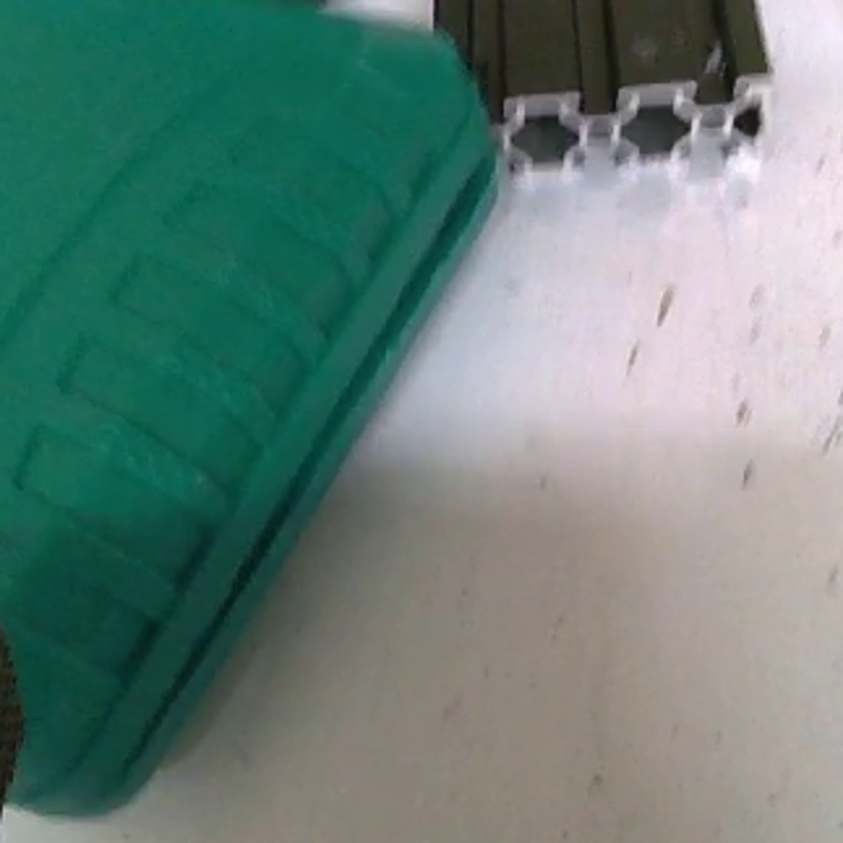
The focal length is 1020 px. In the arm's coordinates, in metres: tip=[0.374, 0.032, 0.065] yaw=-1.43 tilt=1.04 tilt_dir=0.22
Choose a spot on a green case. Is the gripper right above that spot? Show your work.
Green case: at (27, 270)
Where the gripper would land: (523, 797)
Offset right in the image ≈ -0.061 m
Offset up in the image ≈ 0.061 m
Image right, in the arm's axes = (cos(yaw), sin(yaw)) = (cos(-1.43), sin(-1.43)) = (0.140, -0.990)
Image up, in the arm's axes = (-sin(yaw), cos(yaw)) = (0.990, 0.140)
Move = offset right × image right + offset up × image up = -0.061 × (0.140, -0.990) + 0.061 × (0.990, 0.140) = (0.052, 0.069) m
Goal = tip + move = (0.374, 0.032) + (0.052, 0.069) = (0.426, 0.101) m
Distance to move = √(0.052² + 0.069²) = 0.086 m
Lined up (within 0.02 m)? 0.086 ≥ 0.02, so no
